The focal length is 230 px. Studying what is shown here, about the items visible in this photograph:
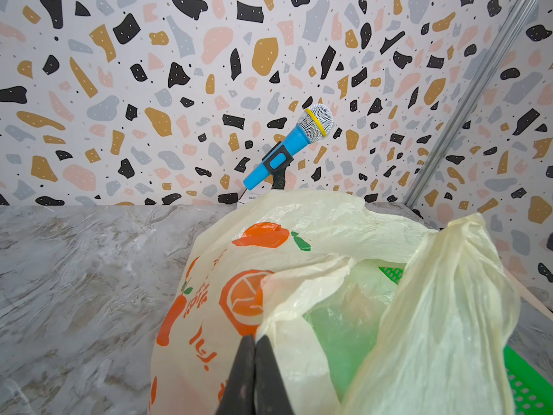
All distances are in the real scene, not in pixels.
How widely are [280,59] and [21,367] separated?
0.624 m

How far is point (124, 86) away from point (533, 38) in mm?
937

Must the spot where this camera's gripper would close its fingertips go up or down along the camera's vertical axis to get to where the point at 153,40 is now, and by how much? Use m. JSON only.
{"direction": "up", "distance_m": 0.332}

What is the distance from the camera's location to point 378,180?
0.809 metres

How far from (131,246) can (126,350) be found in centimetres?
19.6

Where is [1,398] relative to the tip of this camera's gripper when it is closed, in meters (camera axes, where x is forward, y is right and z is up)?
(0.128, -0.296, -0.141)

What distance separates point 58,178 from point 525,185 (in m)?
1.104

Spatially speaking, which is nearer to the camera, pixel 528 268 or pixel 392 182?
pixel 528 268

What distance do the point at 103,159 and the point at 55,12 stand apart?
0.741ft

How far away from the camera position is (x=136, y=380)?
0.265m

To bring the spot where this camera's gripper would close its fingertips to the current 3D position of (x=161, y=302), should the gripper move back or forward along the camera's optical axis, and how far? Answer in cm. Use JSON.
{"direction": "forward", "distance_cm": 26.3}

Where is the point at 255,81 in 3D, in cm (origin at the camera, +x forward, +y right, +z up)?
(51.1, -4.9, 25.3)

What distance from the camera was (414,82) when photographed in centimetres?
65.5

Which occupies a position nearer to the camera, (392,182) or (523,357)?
(523,357)

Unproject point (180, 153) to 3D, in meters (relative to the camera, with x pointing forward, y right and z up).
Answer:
(0.528, -0.225, 0.117)

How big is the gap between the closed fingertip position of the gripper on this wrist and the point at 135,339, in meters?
0.308

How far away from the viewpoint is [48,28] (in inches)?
13.79

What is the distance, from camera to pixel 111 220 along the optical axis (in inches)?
18.46

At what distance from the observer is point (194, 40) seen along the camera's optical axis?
0.434m

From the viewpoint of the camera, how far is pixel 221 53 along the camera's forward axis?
461 millimetres

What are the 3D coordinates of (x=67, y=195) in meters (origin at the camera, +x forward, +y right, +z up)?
(0.478, -0.467, 0.025)

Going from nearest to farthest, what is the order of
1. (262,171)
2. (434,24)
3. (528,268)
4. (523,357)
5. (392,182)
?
(262,171) → (523,357) → (434,24) → (528,268) → (392,182)

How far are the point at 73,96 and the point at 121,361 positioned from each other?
0.432 meters

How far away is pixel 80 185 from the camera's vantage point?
47.9cm

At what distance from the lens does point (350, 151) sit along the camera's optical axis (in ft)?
2.315

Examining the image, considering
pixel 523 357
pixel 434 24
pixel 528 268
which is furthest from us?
pixel 528 268

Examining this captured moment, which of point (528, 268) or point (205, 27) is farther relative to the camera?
point (528, 268)
